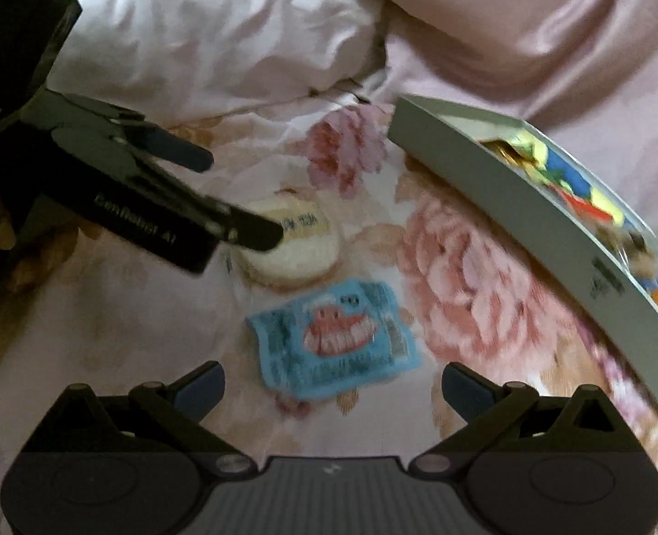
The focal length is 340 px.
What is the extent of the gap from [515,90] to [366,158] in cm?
25.6

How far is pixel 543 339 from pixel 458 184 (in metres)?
0.114

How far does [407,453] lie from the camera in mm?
149

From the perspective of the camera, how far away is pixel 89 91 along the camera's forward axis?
0.204 m

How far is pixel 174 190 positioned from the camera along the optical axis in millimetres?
120

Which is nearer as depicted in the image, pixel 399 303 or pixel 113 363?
pixel 113 363

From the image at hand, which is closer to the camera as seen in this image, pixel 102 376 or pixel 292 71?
pixel 102 376

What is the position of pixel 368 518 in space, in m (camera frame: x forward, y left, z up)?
(0.040, -0.006, -0.037)

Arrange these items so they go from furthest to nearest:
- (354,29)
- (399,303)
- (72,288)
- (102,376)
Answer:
(354,29) > (399,303) > (72,288) > (102,376)

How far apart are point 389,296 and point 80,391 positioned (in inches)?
6.69

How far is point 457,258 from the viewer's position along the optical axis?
0.226 metres

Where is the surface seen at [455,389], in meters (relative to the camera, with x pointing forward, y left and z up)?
(0.110, -0.045, -0.043)

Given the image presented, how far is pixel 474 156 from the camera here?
0.608 ft

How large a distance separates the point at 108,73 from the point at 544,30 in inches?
17.53

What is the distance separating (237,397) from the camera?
154mm

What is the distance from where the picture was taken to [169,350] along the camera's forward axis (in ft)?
0.514

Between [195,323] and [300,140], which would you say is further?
[300,140]

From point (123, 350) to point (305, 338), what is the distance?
0.097 metres

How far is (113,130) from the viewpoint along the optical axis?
13.7 centimetres

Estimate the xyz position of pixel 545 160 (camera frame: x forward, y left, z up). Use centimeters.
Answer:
(33.5, -25.9, 13.2)

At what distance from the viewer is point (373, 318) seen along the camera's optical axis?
190 millimetres

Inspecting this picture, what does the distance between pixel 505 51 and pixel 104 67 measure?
40.0 cm

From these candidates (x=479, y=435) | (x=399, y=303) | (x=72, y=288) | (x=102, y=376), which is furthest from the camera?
(x=399, y=303)
